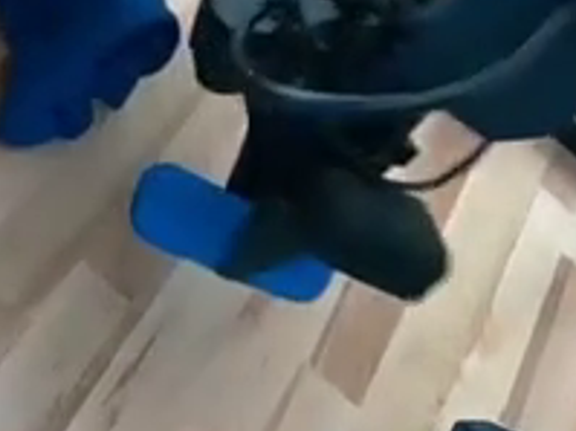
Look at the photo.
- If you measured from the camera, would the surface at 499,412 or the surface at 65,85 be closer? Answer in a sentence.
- Of the two, the surface at 499,412 and the surface at 65,85, the one nearest the camera is the surface at 65,85.
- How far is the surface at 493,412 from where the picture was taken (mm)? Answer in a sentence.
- The distance between the lens and the surface at 493,412 is 608 mm.
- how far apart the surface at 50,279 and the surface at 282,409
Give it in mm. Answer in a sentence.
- A string stretched from the surface at 50,279 to the surface at 282,409 would measure 147 mm.
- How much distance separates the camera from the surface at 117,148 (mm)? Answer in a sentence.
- The camera is separated from the surface at 117,148 by 525 mm.
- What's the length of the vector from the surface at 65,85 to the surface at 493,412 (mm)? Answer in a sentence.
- A string stretched from the surface at 65,85 to the surface at 493,412 would measure 333 mm.
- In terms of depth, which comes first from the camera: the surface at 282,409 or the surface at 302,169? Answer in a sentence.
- Checking the surface at 282,409 against the surface at 302,169, the one with less depth is the surface at 302,169.
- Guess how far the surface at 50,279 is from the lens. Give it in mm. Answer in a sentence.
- The surface at 50,279 appears at a camera distance of 466 mm.
